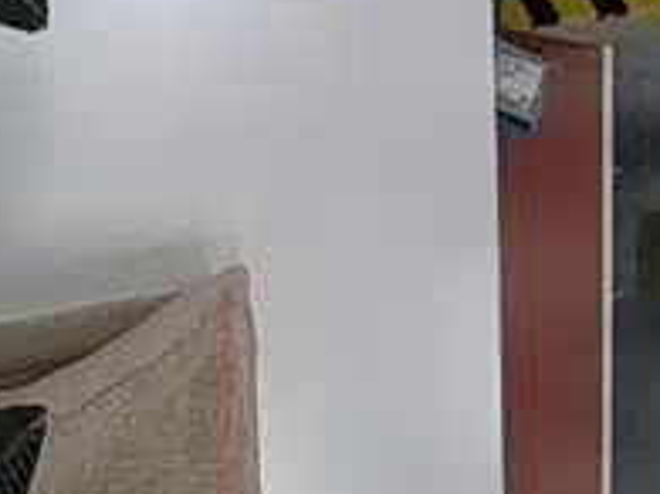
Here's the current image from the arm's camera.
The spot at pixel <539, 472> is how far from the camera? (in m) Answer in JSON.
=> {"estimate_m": 2.550}
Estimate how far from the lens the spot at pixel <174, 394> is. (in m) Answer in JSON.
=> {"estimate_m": 0.271}
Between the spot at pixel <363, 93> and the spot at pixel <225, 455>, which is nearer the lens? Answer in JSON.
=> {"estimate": "spot at pixel <225, 455>"}
